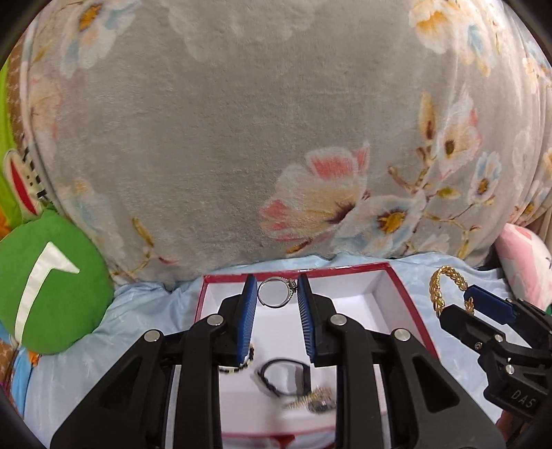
deeper object, the surface at (235, 333) vs the open red box at pixel (400, 294) = The open red box at pixel (400, 294).
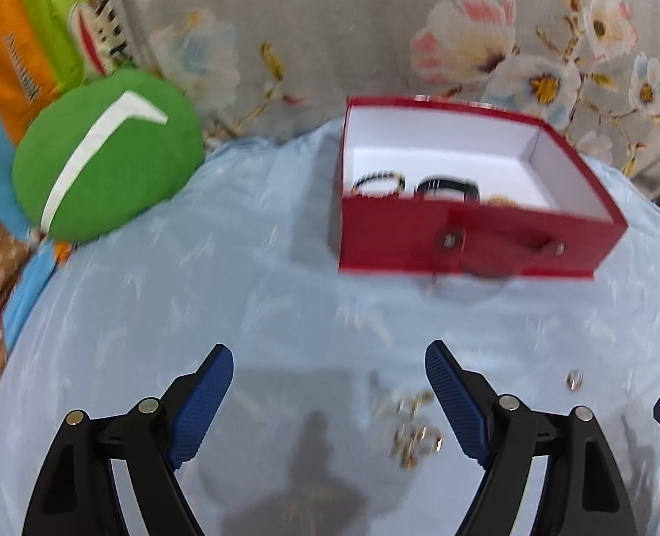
deeper object, the surface at (372, 357) vs the surface at (213, 308) = The surface at (213, 308).
